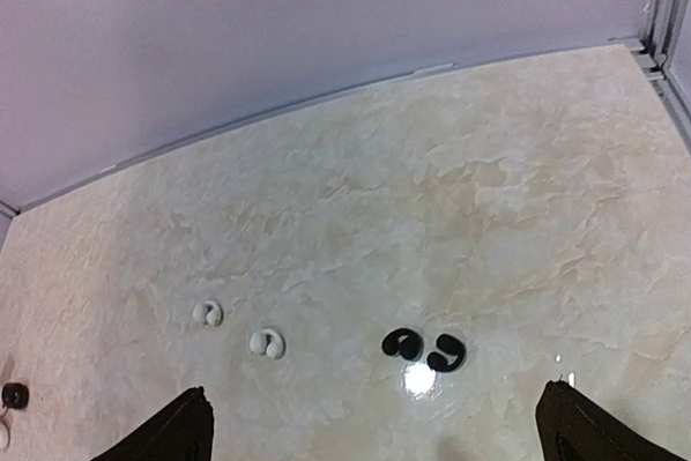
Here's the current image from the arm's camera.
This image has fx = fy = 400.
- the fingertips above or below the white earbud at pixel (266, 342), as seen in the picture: below
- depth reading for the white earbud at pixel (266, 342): 30 cm
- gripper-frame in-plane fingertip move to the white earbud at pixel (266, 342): 9 cm left, 14 cm down
